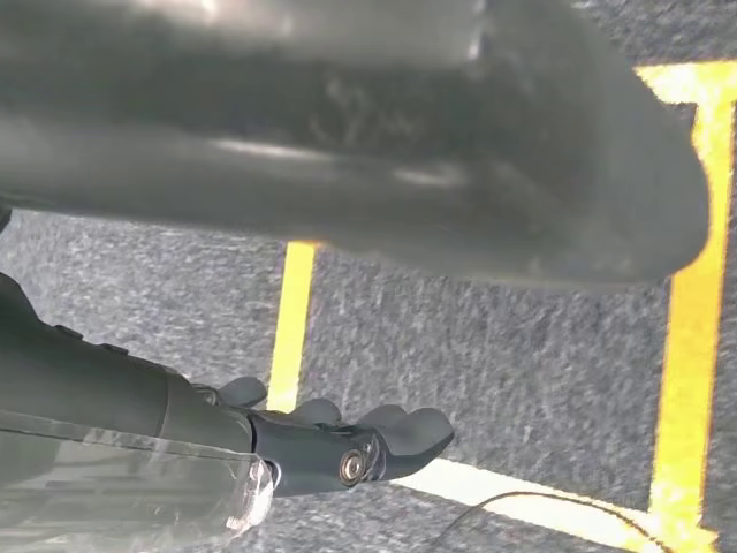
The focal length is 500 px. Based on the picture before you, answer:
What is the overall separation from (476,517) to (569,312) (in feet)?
0.84

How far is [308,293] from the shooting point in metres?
0.66

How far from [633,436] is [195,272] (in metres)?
0.59

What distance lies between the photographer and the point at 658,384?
21.07 inches

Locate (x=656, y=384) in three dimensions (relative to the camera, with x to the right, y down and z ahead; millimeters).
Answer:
(294, 111, 535)

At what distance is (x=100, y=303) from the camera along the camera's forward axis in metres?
0.78

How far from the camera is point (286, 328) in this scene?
0.67 metres

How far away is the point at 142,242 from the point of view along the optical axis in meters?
0.76

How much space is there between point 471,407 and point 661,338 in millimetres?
208

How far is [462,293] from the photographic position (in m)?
0.60

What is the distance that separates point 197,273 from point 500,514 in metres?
0.51

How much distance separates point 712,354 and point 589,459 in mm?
160

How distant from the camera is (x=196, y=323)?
0.72m

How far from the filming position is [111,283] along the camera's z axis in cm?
77.6

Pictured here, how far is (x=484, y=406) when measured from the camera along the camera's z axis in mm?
585

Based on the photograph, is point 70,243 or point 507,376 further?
point 70,243

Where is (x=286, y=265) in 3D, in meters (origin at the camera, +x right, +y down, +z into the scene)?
(-0.114, -0.015, 0.676)

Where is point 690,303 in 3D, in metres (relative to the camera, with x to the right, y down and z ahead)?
(0.323, 0.028, 0.531)

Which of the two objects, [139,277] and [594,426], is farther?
[139,277]
